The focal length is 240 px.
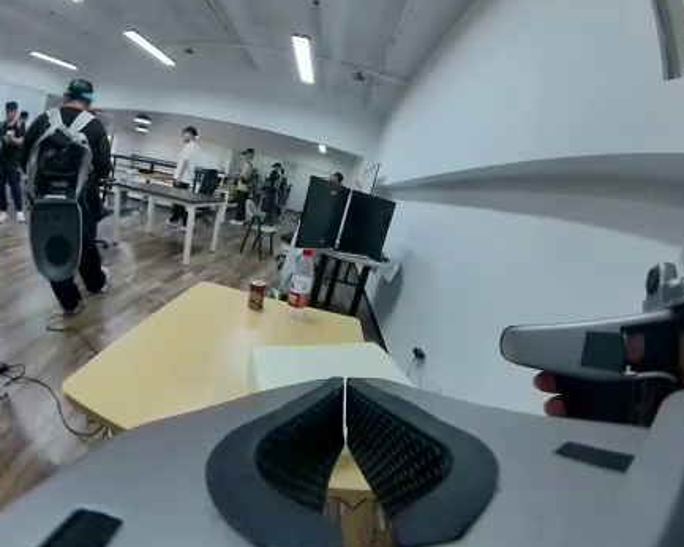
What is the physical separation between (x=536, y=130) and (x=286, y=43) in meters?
3.90

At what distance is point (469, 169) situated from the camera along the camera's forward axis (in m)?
1.06

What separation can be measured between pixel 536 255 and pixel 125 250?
352.4 centimetres

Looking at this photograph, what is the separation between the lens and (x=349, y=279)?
3.53m

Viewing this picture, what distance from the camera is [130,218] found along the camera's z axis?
312.6 centimetres

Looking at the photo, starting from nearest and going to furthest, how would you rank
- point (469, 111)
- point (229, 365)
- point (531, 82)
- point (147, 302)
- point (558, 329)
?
point (558, 329)
point (229, 365)
point (531, 82)
point (469, 111)
point (147, 302)

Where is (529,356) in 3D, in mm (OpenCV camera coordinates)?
(116, 53, 122)

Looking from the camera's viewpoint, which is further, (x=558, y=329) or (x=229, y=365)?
(x=229, y=365)

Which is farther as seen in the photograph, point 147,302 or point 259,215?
point 259,215

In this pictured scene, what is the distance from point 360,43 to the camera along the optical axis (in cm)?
229.7

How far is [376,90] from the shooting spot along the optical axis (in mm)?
3286

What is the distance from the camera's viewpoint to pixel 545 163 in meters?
0.62

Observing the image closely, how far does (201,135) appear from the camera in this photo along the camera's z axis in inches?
166.91

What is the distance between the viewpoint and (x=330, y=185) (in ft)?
4.91

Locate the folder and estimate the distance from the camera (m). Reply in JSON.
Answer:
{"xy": [318, 364], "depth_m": 0.488}

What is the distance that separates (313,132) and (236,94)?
5.780ft

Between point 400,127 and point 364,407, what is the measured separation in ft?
11.05

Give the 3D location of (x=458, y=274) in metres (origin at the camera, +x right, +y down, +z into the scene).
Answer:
(0.653, 0.009, 1.256)
